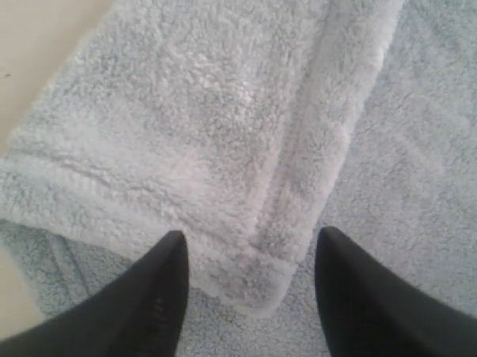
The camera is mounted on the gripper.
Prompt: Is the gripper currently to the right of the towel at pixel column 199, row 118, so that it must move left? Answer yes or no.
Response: yes

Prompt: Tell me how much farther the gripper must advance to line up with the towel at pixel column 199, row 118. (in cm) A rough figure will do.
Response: 4 centimetres

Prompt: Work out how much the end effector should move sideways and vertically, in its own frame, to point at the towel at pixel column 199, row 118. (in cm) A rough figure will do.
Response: 2 centimetres left and 4 centimetres up

